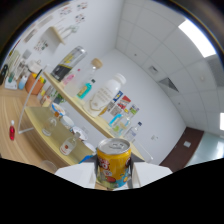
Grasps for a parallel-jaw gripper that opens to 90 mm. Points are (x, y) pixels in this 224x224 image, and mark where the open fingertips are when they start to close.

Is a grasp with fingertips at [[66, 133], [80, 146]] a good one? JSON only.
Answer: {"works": true}

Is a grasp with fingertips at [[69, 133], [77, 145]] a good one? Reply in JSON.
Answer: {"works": true}

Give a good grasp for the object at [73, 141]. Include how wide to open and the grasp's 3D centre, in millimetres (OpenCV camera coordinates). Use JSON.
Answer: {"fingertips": [[69, 134], [77, 144]], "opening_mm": 44, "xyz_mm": [-123, 86, 247]}

